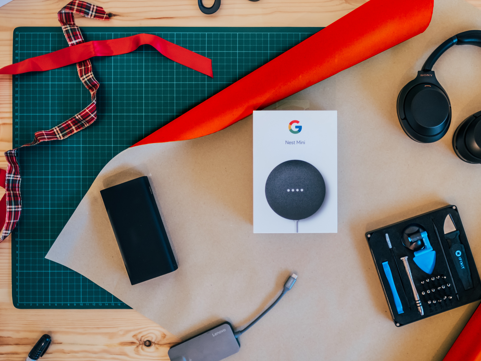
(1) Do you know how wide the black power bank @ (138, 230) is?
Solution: 7.0 centimetres
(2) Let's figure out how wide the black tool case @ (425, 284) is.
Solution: 13.8 centimetres
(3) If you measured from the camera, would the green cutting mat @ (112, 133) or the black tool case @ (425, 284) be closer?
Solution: The black tool case
